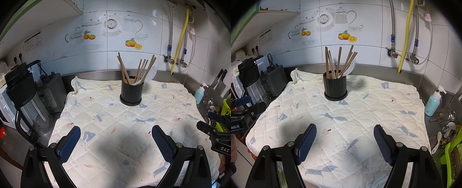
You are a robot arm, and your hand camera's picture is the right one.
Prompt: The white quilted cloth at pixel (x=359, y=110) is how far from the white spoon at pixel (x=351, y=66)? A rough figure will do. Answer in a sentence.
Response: distance from the white spoon at pixel (x=351, y=66) to the white quilted cloth at pixel (x=359, y=110) is roughly 7 in

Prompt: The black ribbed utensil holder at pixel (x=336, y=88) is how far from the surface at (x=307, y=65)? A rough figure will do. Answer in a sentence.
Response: distance from the surface at (x=307, y=65) to the black ribbed utensil holder at pixel (x=336, y=88) is roughly 11 in

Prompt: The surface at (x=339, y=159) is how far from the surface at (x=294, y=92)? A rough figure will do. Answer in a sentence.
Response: distance from the surface at (x=294, y=92) to the surface at (x=339, y=159) is roughly 17 in

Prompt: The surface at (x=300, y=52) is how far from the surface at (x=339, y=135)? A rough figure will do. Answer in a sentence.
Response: distance from the surface at (x=339, y=135) to the surface at (x=300, y=52) is roughly 21 in

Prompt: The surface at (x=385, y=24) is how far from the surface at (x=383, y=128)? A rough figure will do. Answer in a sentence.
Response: distance from the surface at (x=383, y=128) to the surface at (x=385, y=24) is roughly 19 in

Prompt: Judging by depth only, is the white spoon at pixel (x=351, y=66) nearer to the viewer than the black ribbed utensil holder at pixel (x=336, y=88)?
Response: yes

